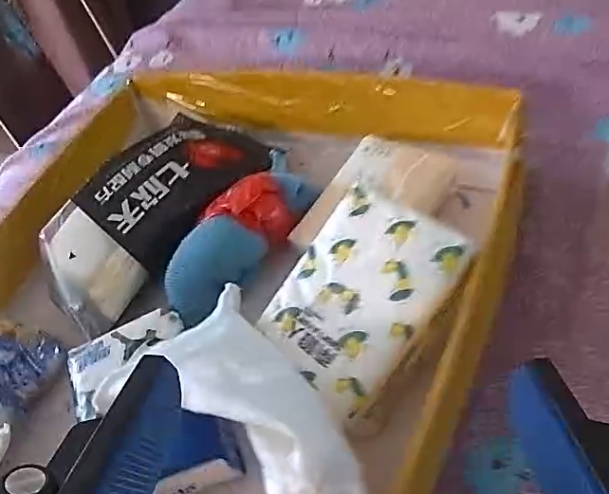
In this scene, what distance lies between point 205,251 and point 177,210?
0.098 ft

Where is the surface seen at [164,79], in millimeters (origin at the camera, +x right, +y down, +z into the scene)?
(-82, -95, 319)

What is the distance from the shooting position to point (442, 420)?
0.158m

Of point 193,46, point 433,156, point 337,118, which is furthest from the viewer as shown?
point 193,46

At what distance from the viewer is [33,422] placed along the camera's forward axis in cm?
23.2

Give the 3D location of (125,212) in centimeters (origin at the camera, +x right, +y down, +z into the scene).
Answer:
(-8.1, -1.5, 25.4)

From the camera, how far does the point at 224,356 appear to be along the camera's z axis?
167 mm

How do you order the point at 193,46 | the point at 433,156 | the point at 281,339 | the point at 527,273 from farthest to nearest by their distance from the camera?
the point at 193,46
the point at 433,156
the point at 527,273
the point at 281,339

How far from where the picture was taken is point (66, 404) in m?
0.235

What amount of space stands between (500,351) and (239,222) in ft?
0.376

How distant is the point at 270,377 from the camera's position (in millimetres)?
159

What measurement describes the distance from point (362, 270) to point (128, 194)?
12.4 cm

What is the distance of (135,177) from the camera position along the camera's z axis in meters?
0.262

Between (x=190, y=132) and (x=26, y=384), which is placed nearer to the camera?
(x=26, y=384)

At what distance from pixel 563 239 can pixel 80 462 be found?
0.201 metres

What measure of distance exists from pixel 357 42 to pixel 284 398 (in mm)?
263

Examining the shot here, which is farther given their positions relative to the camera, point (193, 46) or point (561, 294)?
point (193, 46)

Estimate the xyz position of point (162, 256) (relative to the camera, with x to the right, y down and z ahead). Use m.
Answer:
(-0.062, 0.005, 0.250)

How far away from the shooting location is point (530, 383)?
10.2 centimetres

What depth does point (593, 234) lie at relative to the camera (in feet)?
0.713

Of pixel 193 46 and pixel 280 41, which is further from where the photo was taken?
pixel 193 46

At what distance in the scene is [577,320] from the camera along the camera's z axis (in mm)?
197
